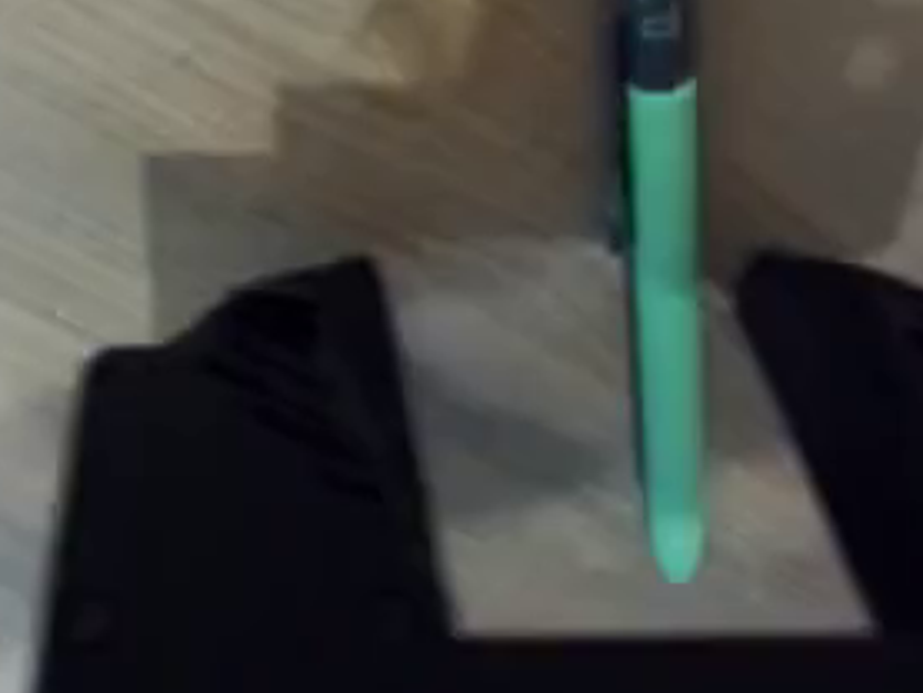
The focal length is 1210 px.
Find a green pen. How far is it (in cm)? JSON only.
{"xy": [661, 281], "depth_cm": 19.7}
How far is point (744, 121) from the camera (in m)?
0.19
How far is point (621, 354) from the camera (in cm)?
21.7
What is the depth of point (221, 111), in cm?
18.9
